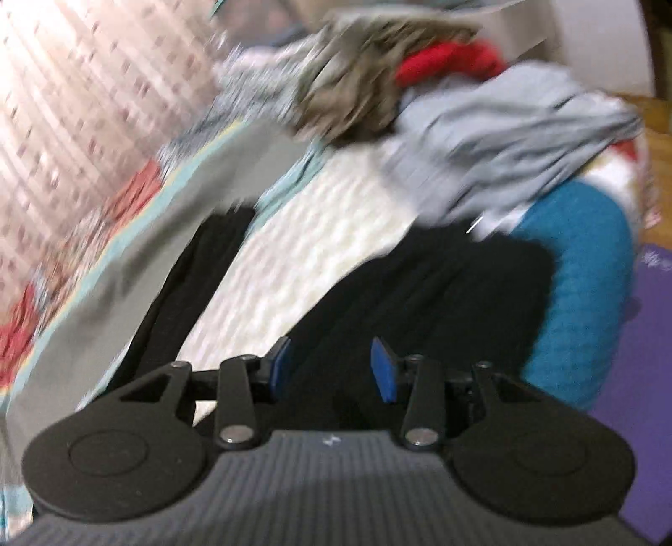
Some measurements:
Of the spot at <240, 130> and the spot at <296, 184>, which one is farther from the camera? The spot at <240, 130> is the more distant one.
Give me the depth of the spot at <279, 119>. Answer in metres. Its depth is about 0.615 meters.
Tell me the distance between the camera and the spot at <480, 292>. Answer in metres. Around 0.176 meters.
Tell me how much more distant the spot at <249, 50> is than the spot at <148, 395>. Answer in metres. About 0.782 meters further away.
